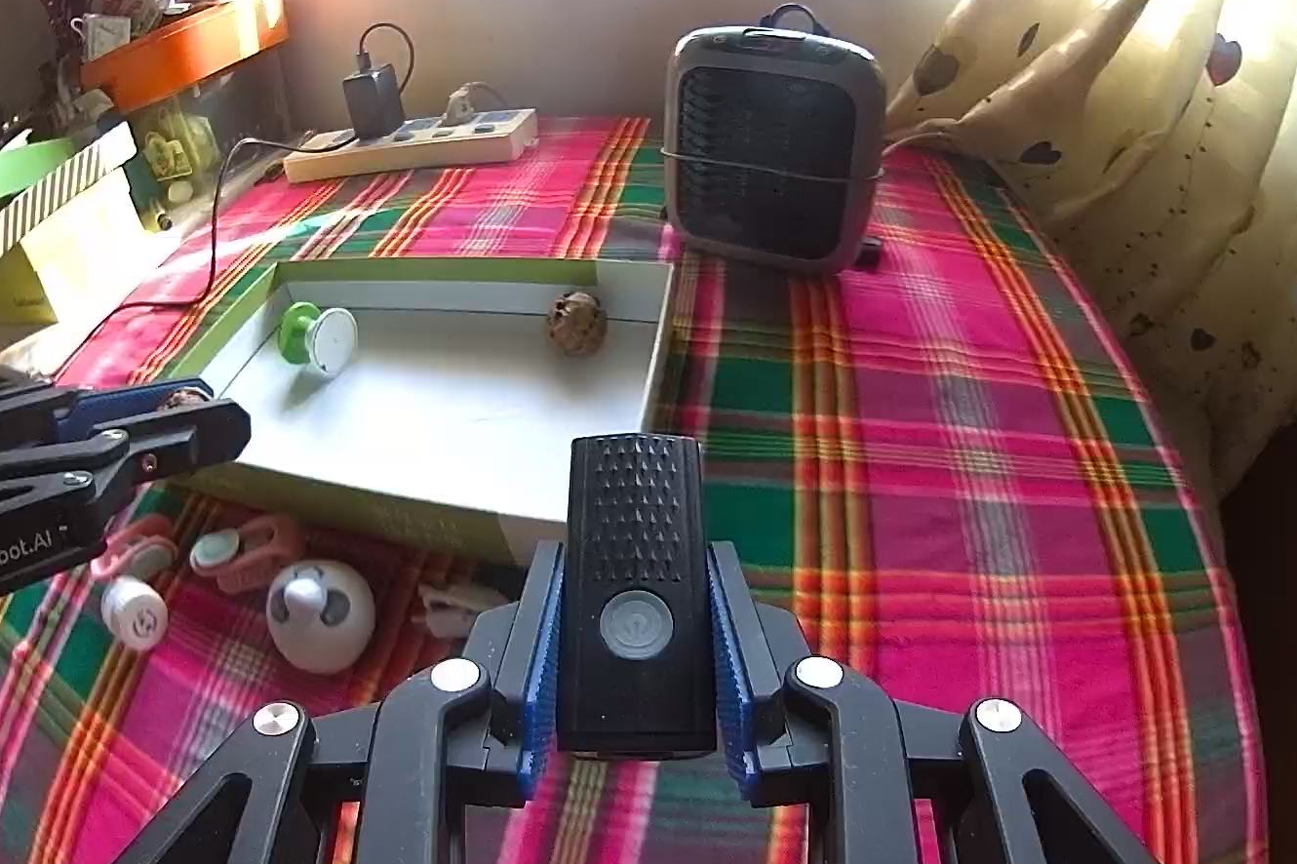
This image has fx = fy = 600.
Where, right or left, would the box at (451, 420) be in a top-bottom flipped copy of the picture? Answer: left
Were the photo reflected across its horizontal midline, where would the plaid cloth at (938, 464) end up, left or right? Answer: right
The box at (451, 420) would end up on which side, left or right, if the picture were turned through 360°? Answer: left
